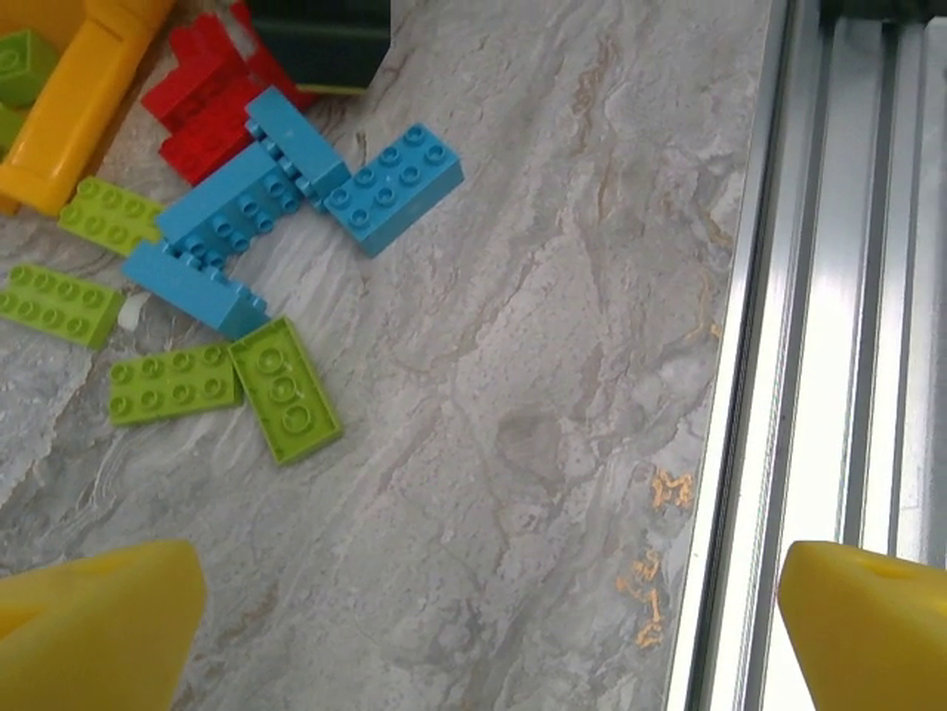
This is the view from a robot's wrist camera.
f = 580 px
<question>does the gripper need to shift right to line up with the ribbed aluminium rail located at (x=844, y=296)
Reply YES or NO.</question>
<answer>YES</answer>
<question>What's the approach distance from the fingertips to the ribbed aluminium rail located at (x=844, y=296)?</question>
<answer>17.7 cm more.</answer>
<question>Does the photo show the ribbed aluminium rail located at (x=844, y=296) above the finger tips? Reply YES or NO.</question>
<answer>YES.</answer>
